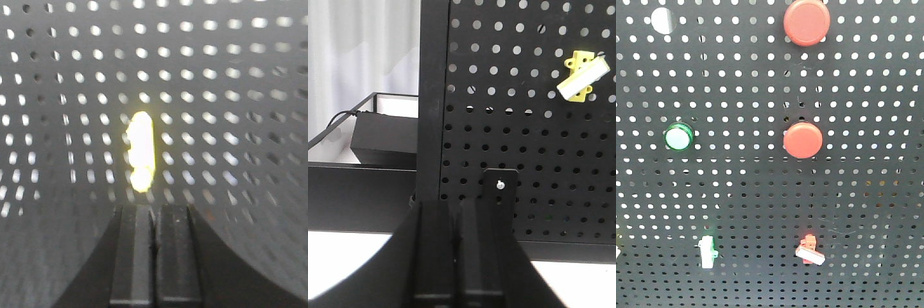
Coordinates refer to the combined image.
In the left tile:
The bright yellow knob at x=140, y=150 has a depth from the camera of 223 mm.
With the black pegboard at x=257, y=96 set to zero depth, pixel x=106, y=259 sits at -140 mm.
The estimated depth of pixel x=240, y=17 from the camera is 205 mm.
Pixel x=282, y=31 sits 206 mm from the camera.
